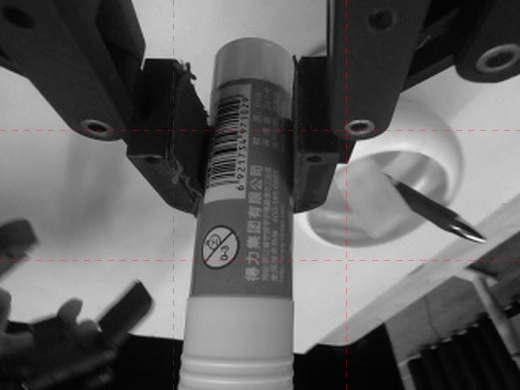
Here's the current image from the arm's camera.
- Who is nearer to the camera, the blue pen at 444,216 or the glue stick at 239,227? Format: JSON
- {"value": "glue stick"}
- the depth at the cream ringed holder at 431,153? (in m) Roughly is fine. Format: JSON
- {"value_m": 0.16}
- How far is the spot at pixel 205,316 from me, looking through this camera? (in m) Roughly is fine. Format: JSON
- {"value_m": 0.08}
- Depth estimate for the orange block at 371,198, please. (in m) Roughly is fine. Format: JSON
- {"value_m": 0.19}
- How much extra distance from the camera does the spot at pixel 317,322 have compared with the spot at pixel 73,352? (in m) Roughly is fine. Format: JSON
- {"value_m": 0.28}
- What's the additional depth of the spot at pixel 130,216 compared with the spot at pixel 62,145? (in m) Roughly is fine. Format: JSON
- {"value_m": 0.06}
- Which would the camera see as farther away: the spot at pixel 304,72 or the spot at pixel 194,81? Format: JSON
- {"value": "spot at pixel 194,81"}
